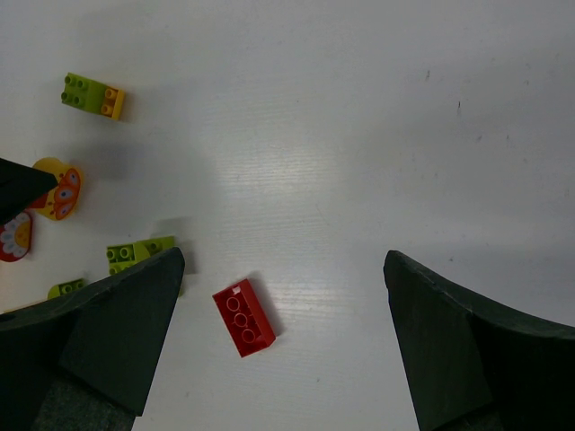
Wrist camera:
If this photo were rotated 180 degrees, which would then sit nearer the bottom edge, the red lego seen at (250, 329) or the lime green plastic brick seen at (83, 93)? the lime green plastic brick
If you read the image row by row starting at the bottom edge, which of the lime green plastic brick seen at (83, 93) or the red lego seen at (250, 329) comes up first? the red lego
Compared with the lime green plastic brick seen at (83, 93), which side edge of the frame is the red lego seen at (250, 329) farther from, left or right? left
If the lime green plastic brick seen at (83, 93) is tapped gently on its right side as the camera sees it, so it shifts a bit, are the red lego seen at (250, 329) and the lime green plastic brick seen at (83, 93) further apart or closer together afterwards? further apart
